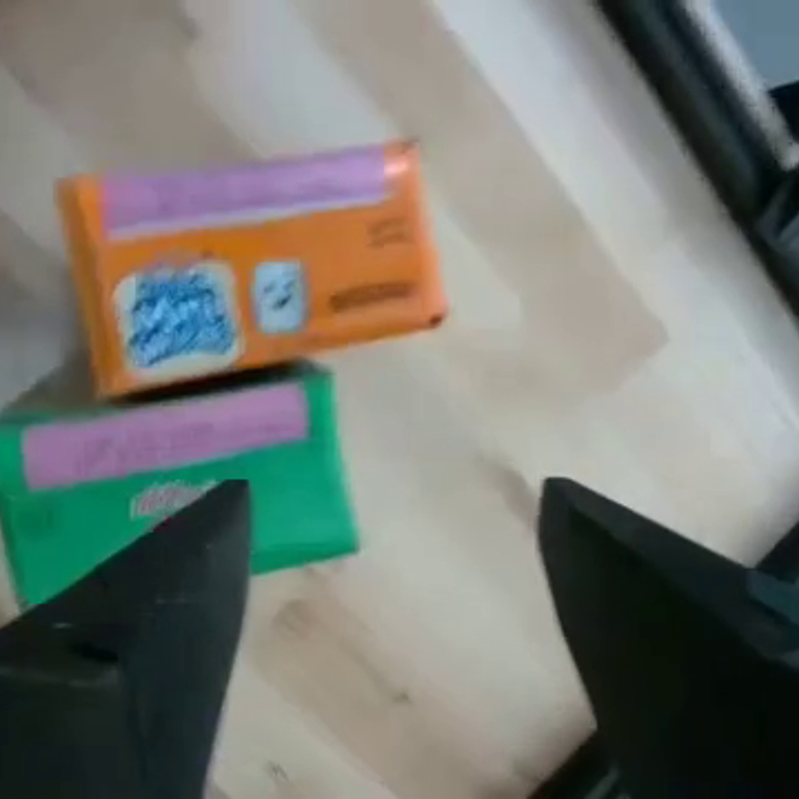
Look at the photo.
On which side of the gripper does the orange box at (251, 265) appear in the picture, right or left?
Left
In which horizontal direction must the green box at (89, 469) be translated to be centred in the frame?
Right
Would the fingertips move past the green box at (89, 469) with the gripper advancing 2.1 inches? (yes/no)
Yes
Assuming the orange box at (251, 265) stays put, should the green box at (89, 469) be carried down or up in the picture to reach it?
Up
